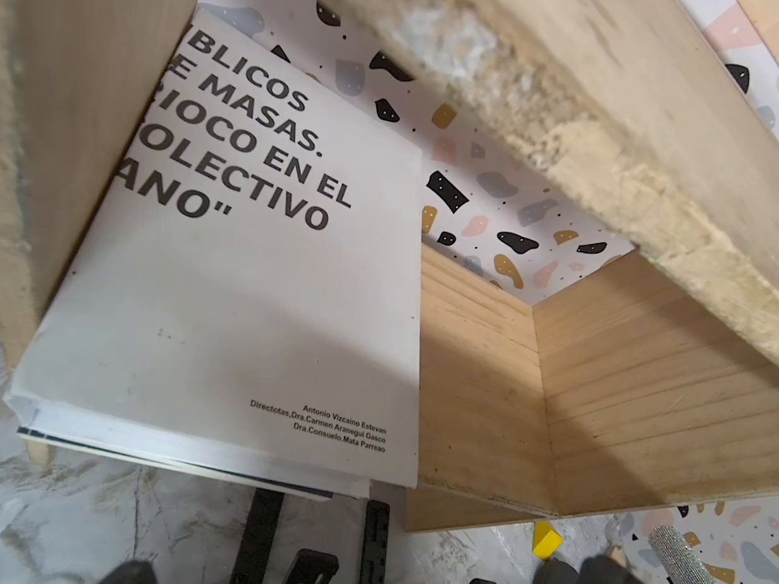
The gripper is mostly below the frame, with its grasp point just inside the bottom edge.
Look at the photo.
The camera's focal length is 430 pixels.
How far does the book @ [231, 287] sit to either side of the jaws? In millimeters, please. Return JSON. Use signs: + is left.
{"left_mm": 59}

How far ahead of your fingertips is the book @ [231, 287], counting only the way the gripper faces? In millimeters, please. Return JSON.
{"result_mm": 108}

Using the camera on the wrist, should the hand be nudged up or down to point right at the book @ [231, 287]? Return JSON.
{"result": "up"}

